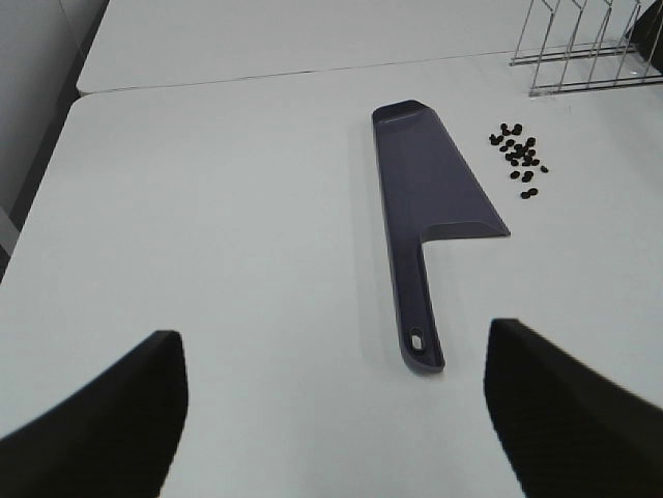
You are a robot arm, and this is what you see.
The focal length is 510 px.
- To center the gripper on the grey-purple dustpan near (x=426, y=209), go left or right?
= right
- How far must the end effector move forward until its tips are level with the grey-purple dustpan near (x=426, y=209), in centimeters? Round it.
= 35
